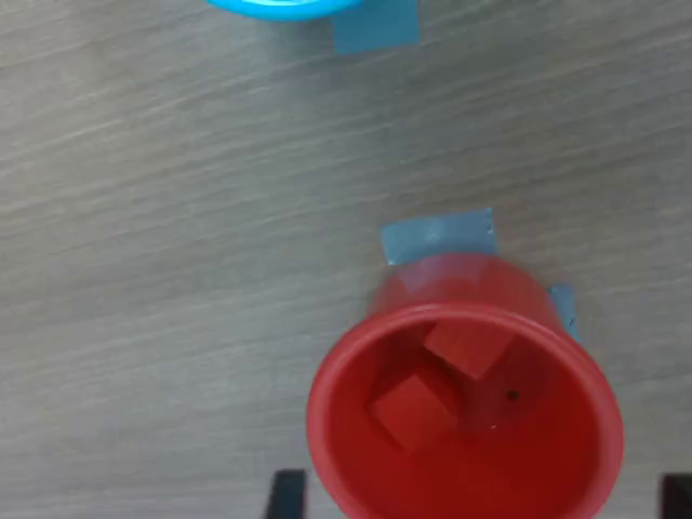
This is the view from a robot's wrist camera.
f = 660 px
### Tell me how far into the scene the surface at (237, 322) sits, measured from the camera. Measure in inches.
approximately 11.4 in

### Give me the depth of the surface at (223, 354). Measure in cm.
approximately 29.6 cm

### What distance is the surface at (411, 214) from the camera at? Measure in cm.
approximately 25.8 cm

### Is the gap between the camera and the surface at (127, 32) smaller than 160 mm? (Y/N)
N

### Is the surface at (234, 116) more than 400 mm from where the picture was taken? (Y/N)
N

